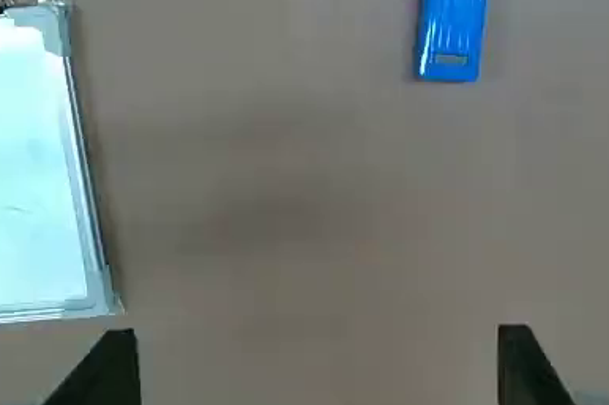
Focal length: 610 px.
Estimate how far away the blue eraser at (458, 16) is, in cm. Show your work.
True size ≈ 5.4 cm
Opposite edges: (420, 13), (483, 19)
Apparent size = sqrt((483 - 420)^2 + (19 - 13)^2) = 63 px
Depth = focal length * true size / apparent size = 610 * 5.4 / 63 = 52.3 cm
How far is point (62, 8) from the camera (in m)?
0.540
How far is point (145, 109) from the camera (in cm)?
56.3
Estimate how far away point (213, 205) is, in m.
0.577
